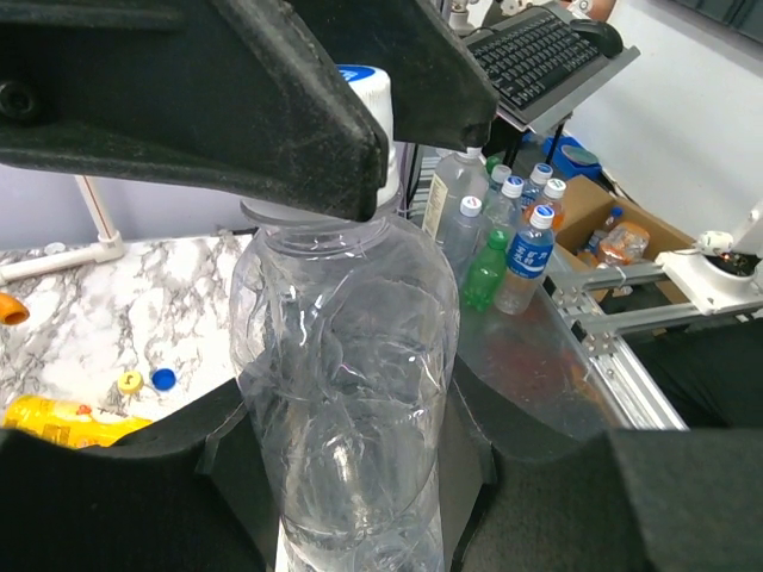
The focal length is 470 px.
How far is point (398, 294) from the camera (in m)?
0.09
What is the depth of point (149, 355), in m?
0.69
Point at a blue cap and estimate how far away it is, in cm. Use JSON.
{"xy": [162, 378], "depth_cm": 66.0}
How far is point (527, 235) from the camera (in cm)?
71.8
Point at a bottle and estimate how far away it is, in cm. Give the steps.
Position in the image: (531, 247)
Edges: (508, 253), (545, 266)
Size in pixels = sqrt((545 - 508)^2 + (266 - 253)^2) = 39 px
Real size: about 6.2 cm
Depth = focal length * real size / size in pixels = 470 * 6.2 / 39 = 74.7 cm
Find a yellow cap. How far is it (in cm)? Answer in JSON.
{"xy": [131, 380], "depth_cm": 65.1}
